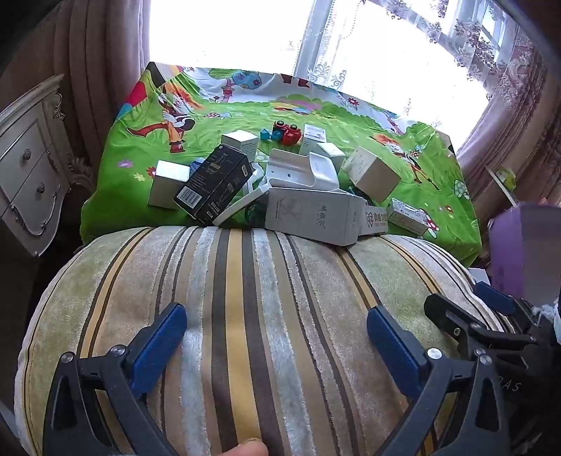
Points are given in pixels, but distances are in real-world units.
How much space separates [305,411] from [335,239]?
0.429 feet

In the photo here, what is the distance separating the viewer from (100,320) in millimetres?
92

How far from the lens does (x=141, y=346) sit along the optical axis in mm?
67

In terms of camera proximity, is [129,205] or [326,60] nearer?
[129,205]

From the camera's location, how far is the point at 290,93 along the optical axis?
1.938ft

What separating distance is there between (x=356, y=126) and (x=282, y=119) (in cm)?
26.0

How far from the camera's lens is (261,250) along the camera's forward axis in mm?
158

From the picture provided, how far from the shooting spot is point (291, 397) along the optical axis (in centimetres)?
7.5

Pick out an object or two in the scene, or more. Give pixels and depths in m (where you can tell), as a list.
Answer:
- striped cushion (245, 315): 0.111 m
- dresser (25, 168)
- toy car (287, 133): 0.360 m
- cartoon sheet (350, 119): 0.592 m

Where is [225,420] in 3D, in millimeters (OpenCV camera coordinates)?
(-21, 72, 64)

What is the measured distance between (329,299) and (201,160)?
242mm

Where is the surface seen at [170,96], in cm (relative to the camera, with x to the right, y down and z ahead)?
(-23.5, -32.5, 35.7)

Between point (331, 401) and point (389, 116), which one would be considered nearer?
point (331, 401)

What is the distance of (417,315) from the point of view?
116mm

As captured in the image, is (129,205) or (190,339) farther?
(129,205)

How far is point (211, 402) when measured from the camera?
70 mm

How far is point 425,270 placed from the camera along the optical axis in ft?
0.499
